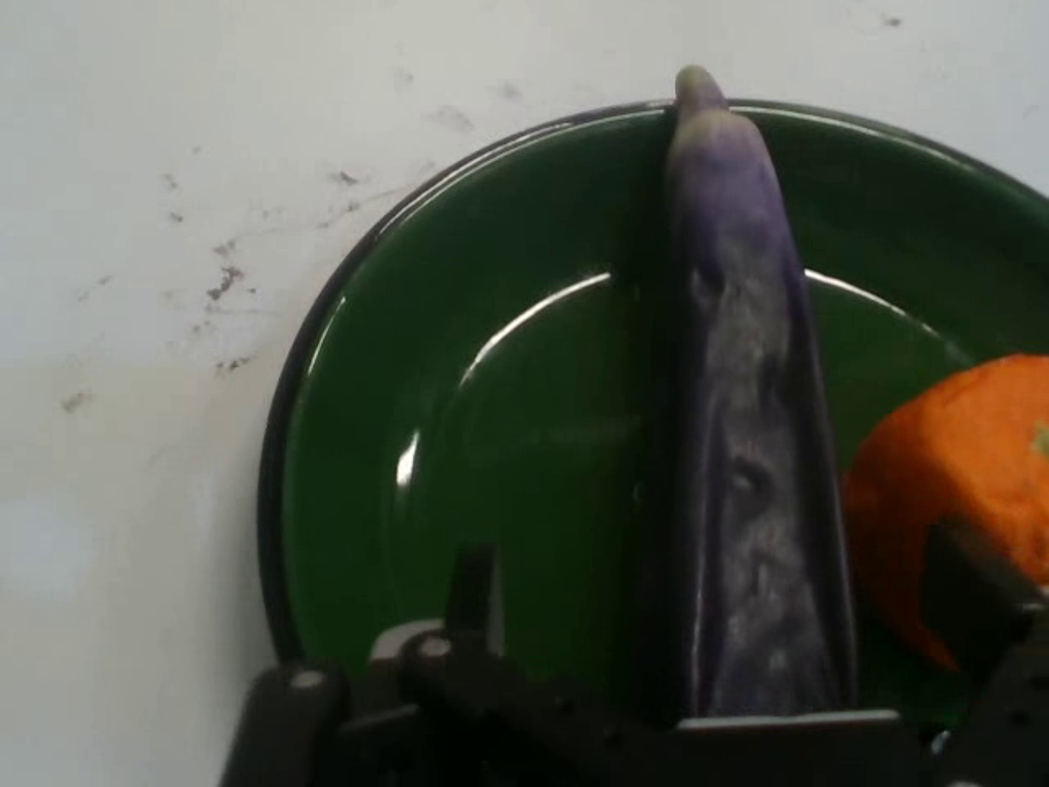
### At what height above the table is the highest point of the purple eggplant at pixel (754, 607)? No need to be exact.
The top of the purple eggplant at pixel (754, 607) is 5 cm above the table.

